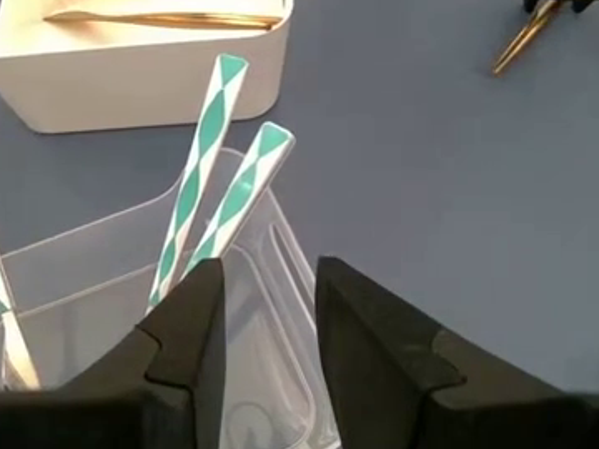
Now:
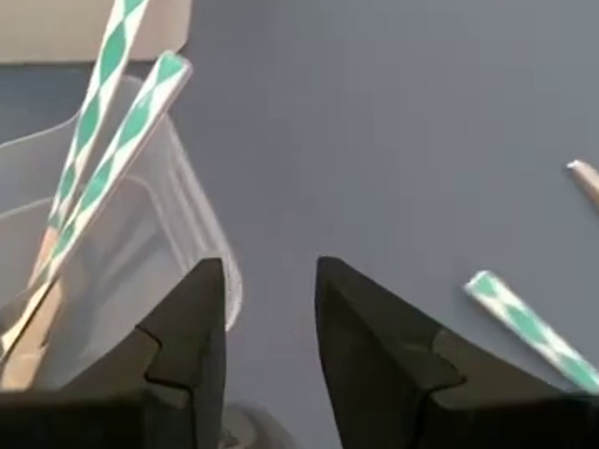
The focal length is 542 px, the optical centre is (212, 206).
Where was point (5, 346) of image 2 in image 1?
hidden
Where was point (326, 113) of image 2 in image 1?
[435, 169]
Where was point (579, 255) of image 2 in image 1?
out of view
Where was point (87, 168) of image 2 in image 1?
[188, 244]
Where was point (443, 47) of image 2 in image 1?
[563, 89]
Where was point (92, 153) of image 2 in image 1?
[193, 228]
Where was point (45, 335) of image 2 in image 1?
hidden
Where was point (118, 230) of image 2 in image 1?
hidden
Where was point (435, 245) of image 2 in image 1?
[575, 316]
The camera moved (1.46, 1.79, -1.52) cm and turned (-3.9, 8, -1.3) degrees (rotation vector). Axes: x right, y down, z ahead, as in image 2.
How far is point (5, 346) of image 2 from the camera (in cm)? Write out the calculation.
Match in image 1: hidden, so can't triangulate
Estimated depth ≈ 26.2 cm
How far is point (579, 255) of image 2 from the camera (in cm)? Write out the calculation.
Match in image 1: out of view, so can't triangulate
Estimated depth ≈ 32.1 cm
